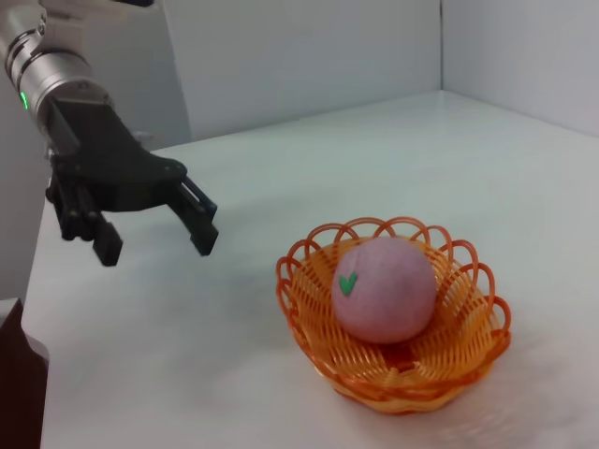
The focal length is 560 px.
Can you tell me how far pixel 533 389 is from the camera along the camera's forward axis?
0.29m

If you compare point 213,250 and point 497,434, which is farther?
point 213,250

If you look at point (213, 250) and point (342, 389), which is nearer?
point (342, 389)

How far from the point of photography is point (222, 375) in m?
0.34

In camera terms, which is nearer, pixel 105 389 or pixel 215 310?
pixel 105 389

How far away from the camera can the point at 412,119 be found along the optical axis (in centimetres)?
77.4

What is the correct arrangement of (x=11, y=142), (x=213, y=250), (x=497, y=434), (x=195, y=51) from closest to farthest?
(x=497, y=434) → (x=213, y=250) → (x=195, y=51) → (x=11, y=142)

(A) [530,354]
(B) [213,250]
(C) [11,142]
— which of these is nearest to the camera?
(A) [530,354]

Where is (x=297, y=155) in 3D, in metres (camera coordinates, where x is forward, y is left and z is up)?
(0.697, 0.010, 0.087)

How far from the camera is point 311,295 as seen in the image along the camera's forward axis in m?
0.37

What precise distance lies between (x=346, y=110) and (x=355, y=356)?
59.7 centimetres

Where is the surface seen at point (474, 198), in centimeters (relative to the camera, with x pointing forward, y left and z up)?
(51.8, -15.3, 2.5)

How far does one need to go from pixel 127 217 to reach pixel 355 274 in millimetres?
335

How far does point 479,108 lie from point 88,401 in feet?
2.08

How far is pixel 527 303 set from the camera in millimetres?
363

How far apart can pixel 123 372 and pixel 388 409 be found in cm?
17.2

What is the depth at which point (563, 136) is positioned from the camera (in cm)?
63.5

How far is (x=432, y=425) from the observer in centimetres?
28.2

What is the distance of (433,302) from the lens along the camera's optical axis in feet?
1.06

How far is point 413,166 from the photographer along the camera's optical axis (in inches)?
23.97

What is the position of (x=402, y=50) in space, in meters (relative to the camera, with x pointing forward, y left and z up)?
(0.850, -0.145, 0.261)

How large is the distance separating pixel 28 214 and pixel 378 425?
3.180ft

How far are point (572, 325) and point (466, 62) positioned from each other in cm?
55.7
